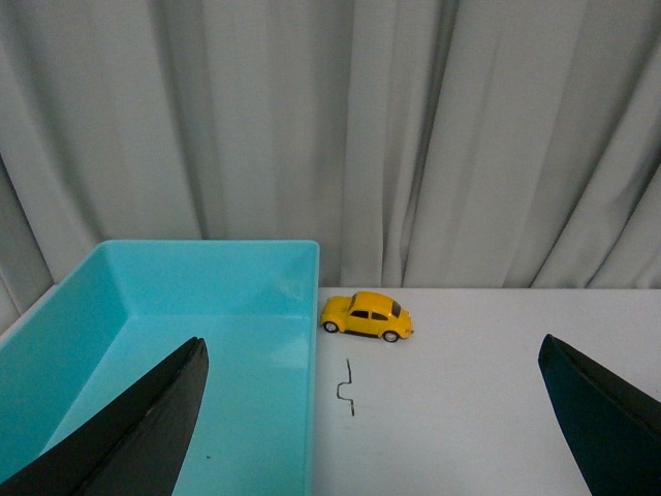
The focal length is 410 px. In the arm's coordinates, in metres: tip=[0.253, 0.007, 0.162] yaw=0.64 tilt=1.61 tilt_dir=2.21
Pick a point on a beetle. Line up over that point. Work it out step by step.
Beetle: at (367, 317)
Spot straight below the gripper: below the image
Error right in the image ~ 0.038 m
Error up in the image ~ 0.292 m
Image right, in the arm's axes = (cos(yaw), sin(yaw)) = (cos(0.64), sin(0.64)) = (0.802, 0.597)
Image up, in the arm's axes = (-sin(yaw), cos(yaw)) = (-0.597, 0.802)
Move = error right * image right + error up * image up = 0.038 * (0.802, 0.597) + 0.292 * (-0.597, 0.802) = (-0.144, 0.257) m
Goal = tip + move = (0.253, 0.007) + (-0.144, 0.257) = (0.109, 0.264) m
Distance to move = sqrt((-0.144)**2 + 0.257**2) = 0.295 m
Already lined up (within 0.02 m)? 0.295 >= 0.02, so no
